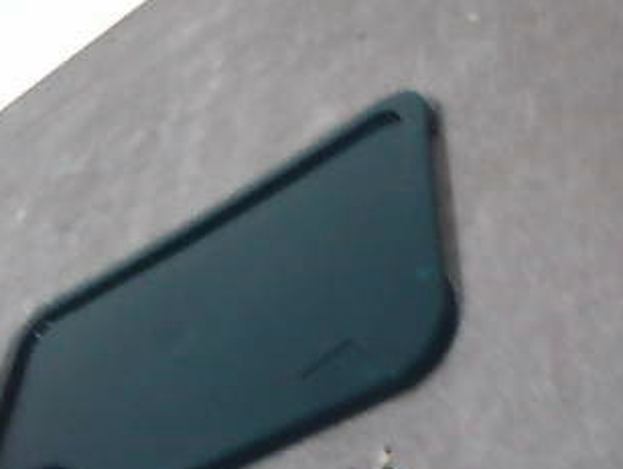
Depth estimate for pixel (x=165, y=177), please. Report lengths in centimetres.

53.1 cm

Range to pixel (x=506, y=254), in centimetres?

30.9 cm

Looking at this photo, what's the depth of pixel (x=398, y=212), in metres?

0.353 m

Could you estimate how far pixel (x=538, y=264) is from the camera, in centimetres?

29.6 cm

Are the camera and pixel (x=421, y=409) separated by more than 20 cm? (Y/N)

Y

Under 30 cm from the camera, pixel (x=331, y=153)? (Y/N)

N

